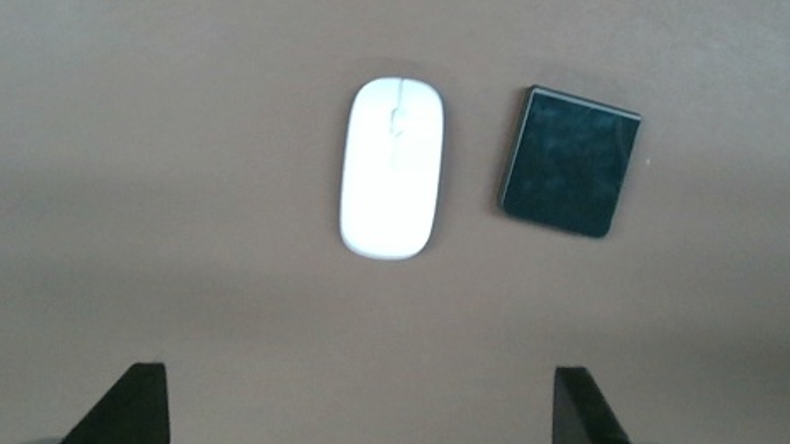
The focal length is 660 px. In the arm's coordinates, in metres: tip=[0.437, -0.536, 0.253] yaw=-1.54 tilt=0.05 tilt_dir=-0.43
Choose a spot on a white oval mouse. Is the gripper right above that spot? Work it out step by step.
White oval mouse: pixel (394, 124)
Going straight down, the gripper lands at: (378, 241)
Offset right in the picture ≈ 0.011 m
Offset up in the picture ≈ 0.072 m
Picture right, in the arm's axes = (cos(yaw), sin(yaw)) = (cos(-1.54), sin(-1.54)) = (0.031, -1.000)
Picture up, in the arm's axes = (-sin(yaw), cos(yaw)) = (1.000, 0.031)
Move = offset right × picture right + offset up × picture up = 0.011 × (0.031, -1.000) + 0.072 × (1.000, 0.031) = (0.072, -0.009) m
New position = tip + move = (0.437, -0.536) + (0.072, -0.009) = (0.509, -0.545) m
Length of the move = √(0.072² + (-0.009)²) = 0.073 m
Lined up (within 0.02 m)? 0.073 ≥ 0.02, so no
